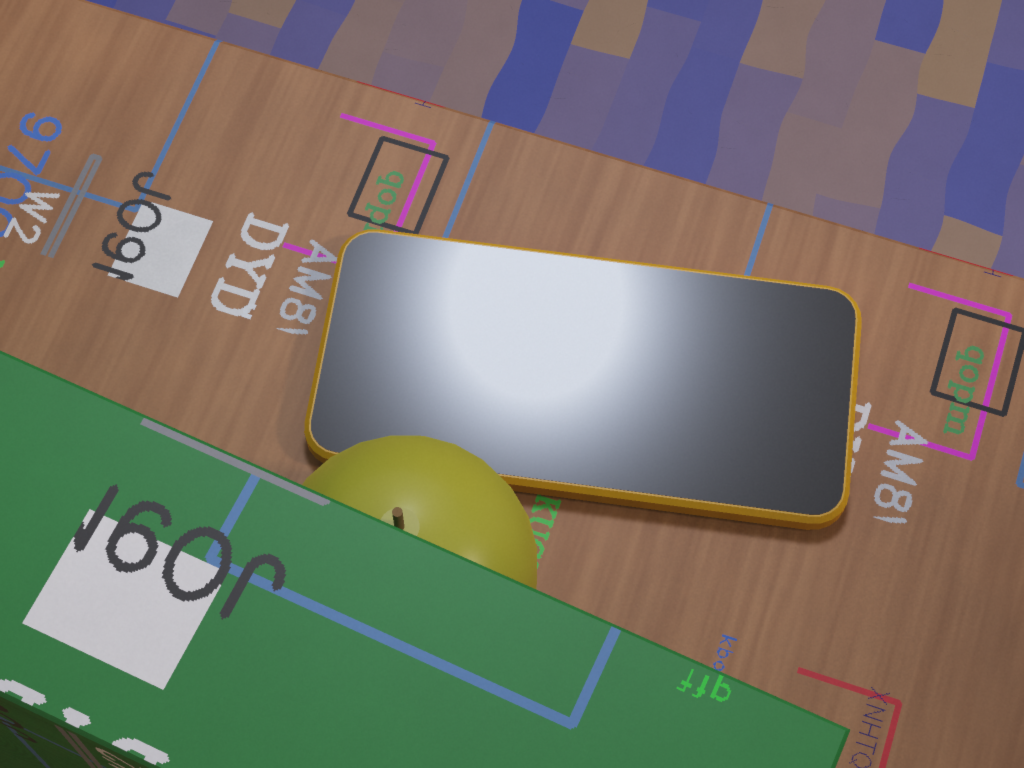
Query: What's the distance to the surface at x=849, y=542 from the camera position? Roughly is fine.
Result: About 53 cm.
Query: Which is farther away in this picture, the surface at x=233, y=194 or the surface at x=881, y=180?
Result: The surface at x=881, y=180.
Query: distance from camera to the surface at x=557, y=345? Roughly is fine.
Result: About 55 cm.
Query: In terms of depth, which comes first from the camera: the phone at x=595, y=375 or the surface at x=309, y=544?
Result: The surface at x=309, y=544.
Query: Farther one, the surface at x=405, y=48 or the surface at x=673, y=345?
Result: The surface at x=405, y=48.
